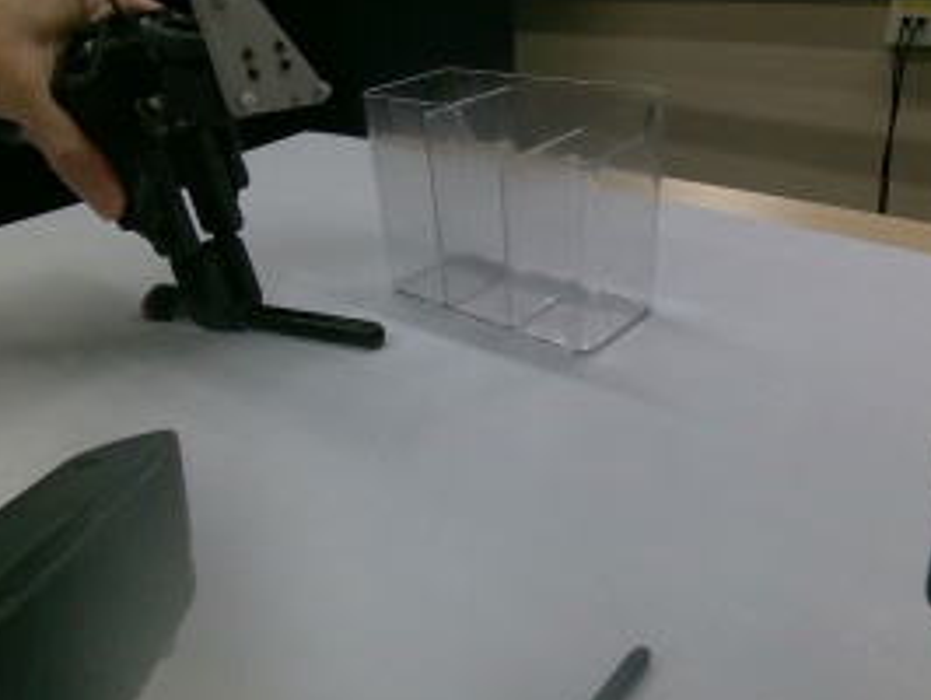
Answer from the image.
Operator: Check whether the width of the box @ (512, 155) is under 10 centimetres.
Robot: no
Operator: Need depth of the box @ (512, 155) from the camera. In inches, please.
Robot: 11.9
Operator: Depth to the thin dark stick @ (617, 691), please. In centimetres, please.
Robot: 19.2
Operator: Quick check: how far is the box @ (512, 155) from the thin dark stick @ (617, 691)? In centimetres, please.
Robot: 20.6
